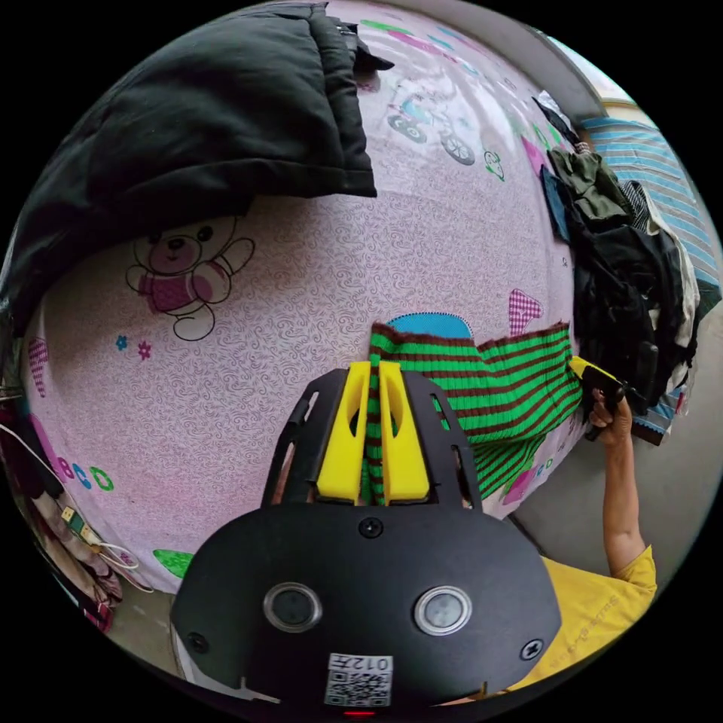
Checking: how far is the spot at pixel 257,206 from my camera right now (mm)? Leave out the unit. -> 147
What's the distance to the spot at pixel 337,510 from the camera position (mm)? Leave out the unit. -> 50
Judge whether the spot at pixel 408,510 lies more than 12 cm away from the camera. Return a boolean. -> False
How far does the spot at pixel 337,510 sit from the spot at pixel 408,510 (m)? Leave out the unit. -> 0.020
